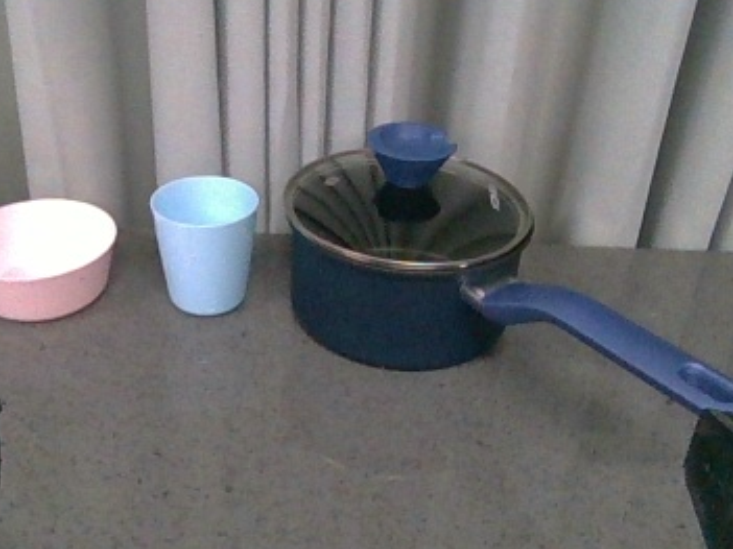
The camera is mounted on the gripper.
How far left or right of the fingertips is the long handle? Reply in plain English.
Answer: The lateral shift required before the jaws line up with the long handle is 16.6cm right.
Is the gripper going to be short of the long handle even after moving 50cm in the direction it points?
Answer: no
